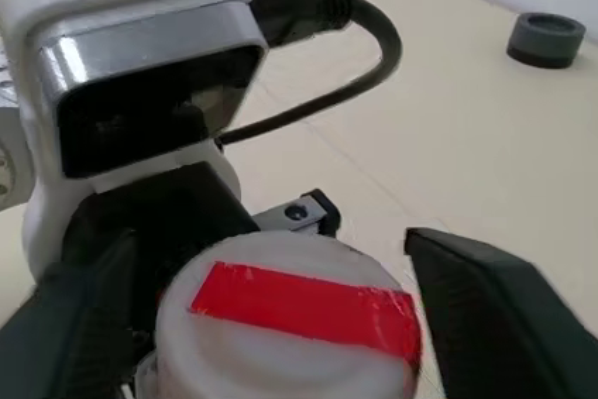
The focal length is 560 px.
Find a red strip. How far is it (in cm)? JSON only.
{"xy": [371, 317], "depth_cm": 8.3}
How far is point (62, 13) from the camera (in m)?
0.09
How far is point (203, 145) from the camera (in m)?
0.14
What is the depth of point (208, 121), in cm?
12.1
